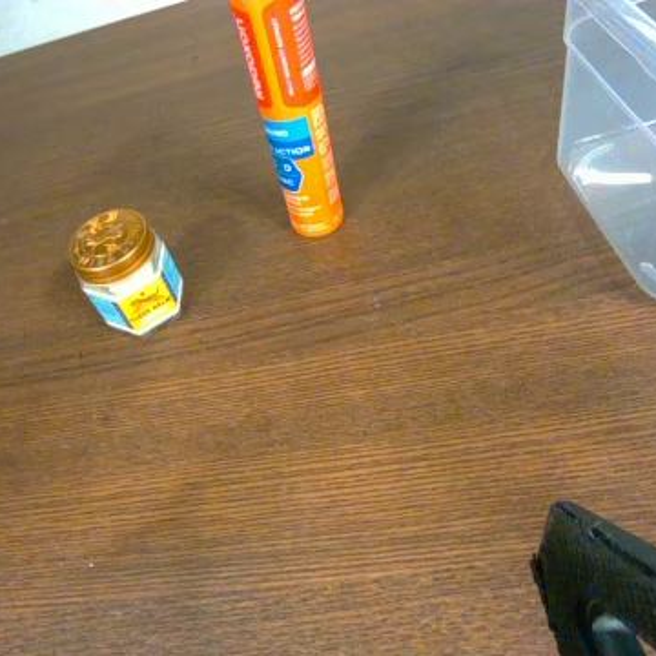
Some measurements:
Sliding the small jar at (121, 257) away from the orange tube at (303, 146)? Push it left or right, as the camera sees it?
left
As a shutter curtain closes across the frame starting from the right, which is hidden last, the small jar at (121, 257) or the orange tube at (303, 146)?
the small jar
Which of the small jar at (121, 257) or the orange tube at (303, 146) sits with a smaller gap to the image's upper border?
the orange tube
